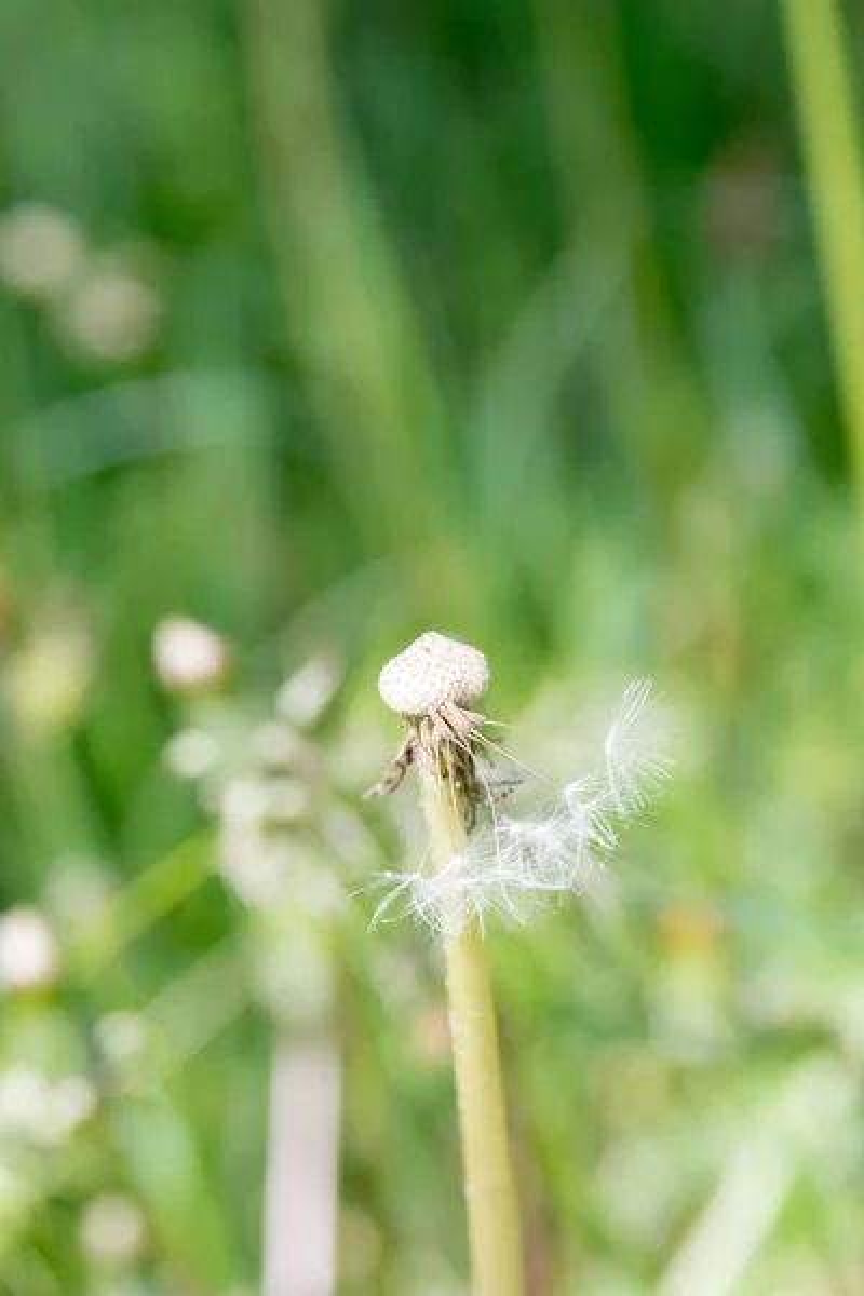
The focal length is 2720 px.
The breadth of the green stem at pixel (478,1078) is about 0.004m.
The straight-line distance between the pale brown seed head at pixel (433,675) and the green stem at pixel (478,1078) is 0.037m.
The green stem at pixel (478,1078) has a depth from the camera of 0.238m.
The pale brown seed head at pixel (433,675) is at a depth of 0.230m.
